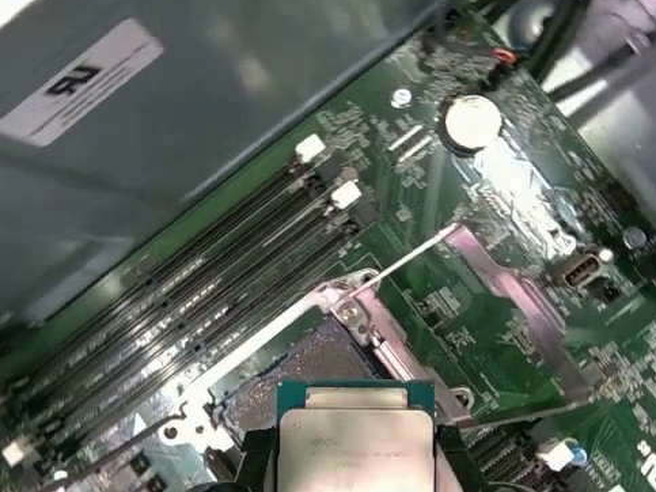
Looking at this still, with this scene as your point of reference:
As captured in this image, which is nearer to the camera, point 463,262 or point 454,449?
point 454,449

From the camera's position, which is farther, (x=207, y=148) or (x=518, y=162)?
(x=518, y=162)

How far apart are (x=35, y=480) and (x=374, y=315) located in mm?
145

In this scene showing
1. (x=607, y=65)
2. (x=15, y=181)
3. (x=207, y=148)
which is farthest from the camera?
(x=607, y=65)

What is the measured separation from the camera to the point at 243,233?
20.1 centimetres

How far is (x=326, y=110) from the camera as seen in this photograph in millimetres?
204

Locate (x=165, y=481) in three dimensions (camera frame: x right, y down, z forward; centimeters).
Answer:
(-6.2, 8.9, 20.3)

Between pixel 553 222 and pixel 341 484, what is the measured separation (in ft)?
0.399

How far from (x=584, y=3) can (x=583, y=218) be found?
85 mm

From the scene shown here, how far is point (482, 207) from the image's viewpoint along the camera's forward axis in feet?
0.662

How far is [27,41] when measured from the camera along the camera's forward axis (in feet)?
0.247

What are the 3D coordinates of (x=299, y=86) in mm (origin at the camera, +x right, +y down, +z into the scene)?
(-9, -52, 175)

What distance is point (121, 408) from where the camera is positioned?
0.204 m

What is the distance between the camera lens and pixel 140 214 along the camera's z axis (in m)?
0.177

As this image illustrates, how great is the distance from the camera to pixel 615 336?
200 millimetres

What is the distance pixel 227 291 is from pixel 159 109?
0.092 metres

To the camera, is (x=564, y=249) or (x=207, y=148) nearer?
(x=207, y=148)

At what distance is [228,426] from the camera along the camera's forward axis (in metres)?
0.200

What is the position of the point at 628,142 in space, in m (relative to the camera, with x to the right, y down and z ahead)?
(0.120, -0.042, 0.214)

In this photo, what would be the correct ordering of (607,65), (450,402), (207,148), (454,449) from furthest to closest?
(607,65) → (450,402) → (207,148) → (454,449)

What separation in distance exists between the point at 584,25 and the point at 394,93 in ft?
0.291

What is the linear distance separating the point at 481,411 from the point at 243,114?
13.5 cm

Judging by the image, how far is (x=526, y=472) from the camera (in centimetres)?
19.5
